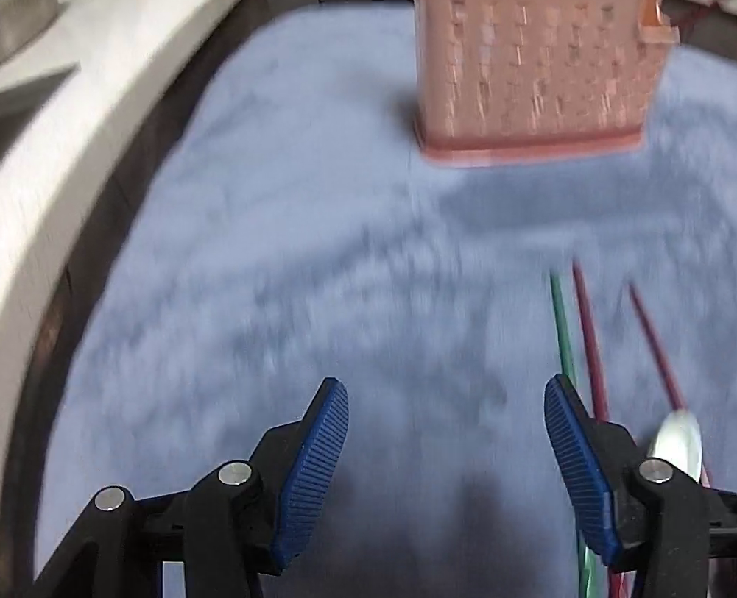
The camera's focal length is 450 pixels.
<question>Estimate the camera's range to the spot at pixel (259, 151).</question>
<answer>33.1 centimetres.</answer>
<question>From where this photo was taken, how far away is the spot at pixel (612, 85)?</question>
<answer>25.4 centimetres.</answer>
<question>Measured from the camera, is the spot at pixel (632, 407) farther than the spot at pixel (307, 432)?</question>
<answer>Yes.</answer>
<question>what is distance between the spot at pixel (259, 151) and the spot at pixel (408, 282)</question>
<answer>16.8 centimetres.</answer>
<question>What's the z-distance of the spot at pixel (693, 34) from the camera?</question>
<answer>59.9 centimetres.</answer>
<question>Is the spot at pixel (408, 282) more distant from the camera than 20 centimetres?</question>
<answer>Yes.</answer>
